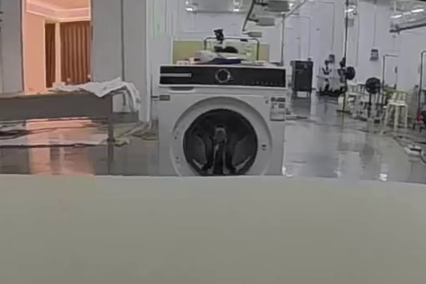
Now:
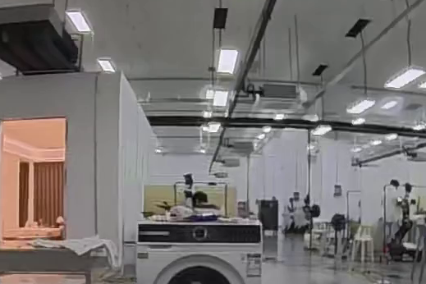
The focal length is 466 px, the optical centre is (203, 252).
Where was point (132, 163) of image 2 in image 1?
[161, 18]
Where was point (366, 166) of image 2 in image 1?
[405, 33]
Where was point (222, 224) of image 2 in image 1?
[247, 67]
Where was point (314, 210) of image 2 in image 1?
[349, 73]
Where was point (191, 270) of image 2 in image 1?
[214, 113]
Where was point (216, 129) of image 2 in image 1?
out of view
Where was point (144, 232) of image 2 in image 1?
[166, 74]
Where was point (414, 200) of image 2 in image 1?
out of view
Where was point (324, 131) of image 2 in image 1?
out of view
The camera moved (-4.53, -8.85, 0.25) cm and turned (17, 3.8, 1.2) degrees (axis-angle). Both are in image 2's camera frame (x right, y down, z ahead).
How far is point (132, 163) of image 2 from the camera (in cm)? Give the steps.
In image 1: (161, 18)
Lens distortion: too large to triangulate
Depth ≈ 777.9 cm
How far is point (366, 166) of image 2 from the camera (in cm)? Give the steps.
In image 1: (405, 33)
Lens distortion: too large to triangulate
Depth ≈ 815.3 cm
